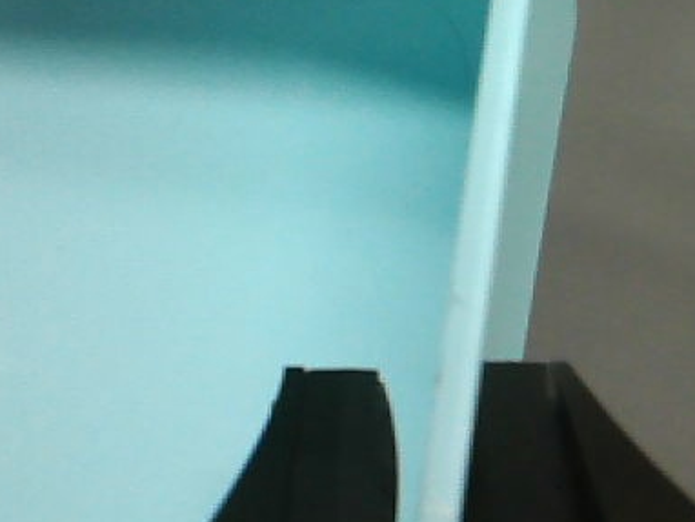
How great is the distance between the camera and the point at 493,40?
11.3cm

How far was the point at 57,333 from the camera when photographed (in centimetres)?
21.9

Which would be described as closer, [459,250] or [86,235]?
[459,250]

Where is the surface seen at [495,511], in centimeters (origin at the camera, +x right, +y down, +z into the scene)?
(1.5, 2.5, 9.1)

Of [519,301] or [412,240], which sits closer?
[519,301]

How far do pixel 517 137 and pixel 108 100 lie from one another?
0.132 meters

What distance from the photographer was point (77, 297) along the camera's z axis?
0.719 ft

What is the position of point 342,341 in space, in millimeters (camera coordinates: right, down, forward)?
(-1, 19, 212)

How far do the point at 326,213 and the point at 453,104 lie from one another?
0.042 meters

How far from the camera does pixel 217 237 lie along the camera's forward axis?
213 millimetres

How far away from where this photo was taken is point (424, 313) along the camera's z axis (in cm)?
21.5

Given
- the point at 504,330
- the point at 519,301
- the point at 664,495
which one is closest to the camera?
the point at 664,495

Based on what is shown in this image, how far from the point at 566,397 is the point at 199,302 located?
0.125 m

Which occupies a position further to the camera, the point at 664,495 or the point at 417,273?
the point at 417,273

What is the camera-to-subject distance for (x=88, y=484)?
0.217 meters

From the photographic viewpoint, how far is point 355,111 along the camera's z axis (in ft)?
0.709

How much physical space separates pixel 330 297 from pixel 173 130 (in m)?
0.055

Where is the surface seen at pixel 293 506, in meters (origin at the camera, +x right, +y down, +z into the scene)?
(-0.005, 0.023, 0.090)

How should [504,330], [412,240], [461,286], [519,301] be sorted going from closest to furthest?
[461,286] → [504,330] → [519,301] → [412,240]

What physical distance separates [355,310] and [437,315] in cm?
2.0

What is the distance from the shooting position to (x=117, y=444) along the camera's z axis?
0.218m

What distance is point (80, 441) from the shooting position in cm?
21.9

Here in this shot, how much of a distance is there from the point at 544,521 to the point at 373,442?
0.020 meters
